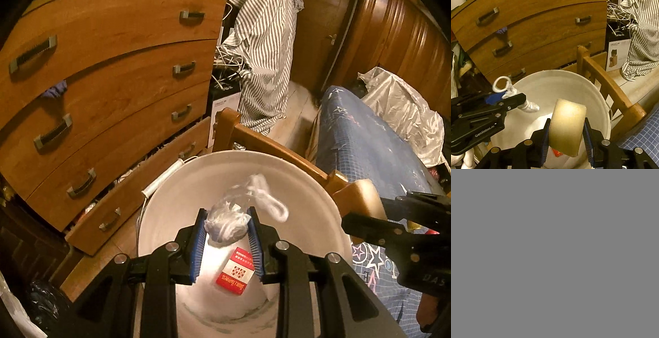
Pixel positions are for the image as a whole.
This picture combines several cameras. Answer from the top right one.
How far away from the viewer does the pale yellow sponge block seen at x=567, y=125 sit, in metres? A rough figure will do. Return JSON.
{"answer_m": 0.11}

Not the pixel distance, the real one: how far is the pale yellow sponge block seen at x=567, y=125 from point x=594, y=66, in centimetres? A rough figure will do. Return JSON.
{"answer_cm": 18}

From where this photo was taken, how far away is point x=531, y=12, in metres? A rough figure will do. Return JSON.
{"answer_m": 0.37}

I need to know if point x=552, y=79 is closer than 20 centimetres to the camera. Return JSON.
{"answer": false}

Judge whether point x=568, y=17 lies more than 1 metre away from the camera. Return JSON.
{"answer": false}

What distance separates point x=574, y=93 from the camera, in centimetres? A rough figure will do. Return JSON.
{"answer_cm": 25}

